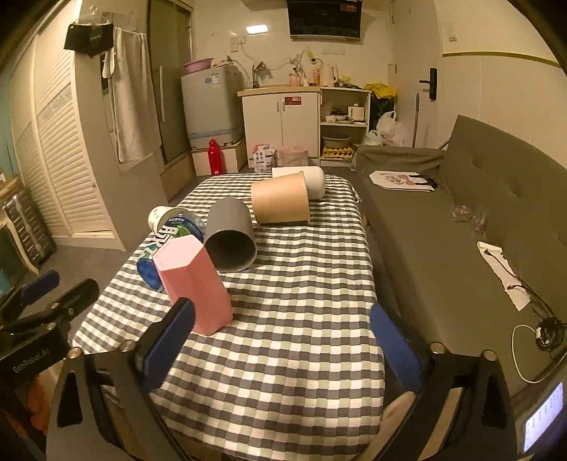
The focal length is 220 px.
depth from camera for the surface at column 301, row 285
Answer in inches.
10.4
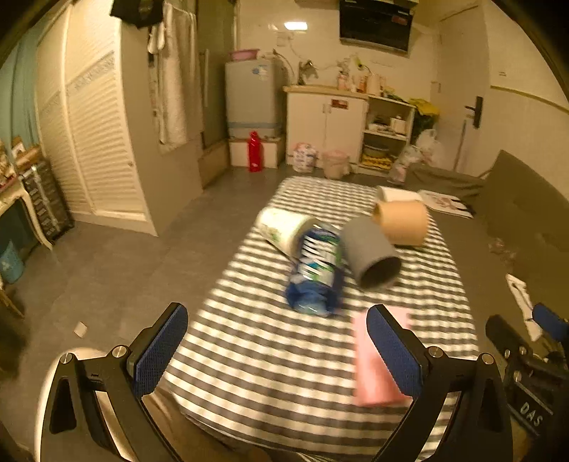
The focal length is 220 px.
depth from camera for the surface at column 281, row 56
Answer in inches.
66.4
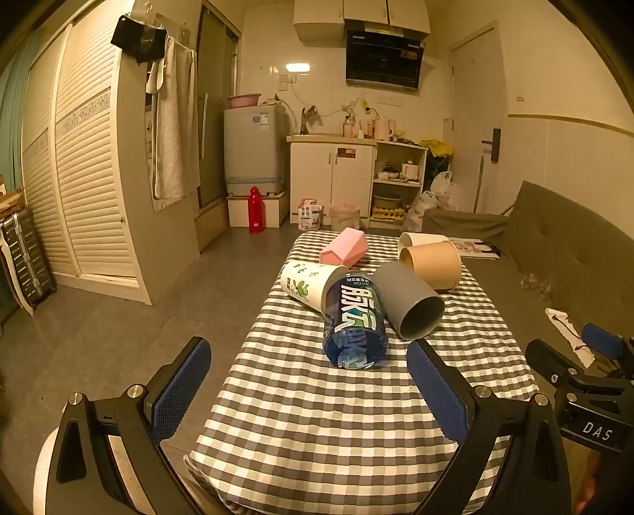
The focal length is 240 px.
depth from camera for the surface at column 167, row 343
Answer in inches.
35.2
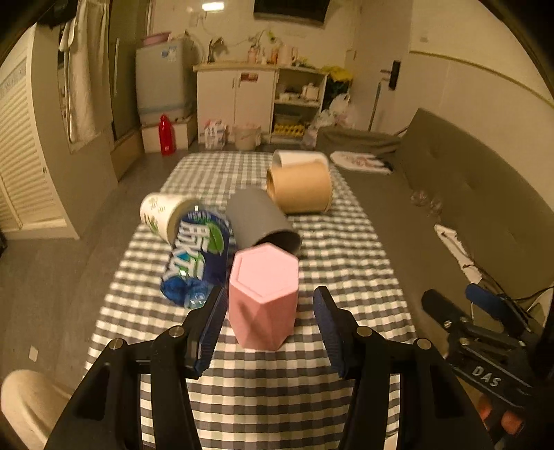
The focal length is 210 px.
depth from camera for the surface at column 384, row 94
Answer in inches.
48.6
